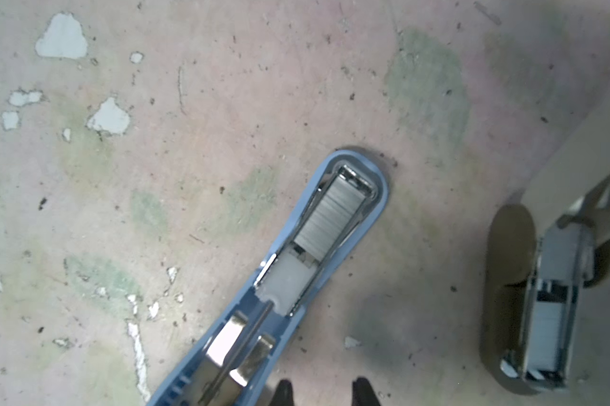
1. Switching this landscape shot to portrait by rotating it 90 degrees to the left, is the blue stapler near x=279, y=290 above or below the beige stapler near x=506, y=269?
below
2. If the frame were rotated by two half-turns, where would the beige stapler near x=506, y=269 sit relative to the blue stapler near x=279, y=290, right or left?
right
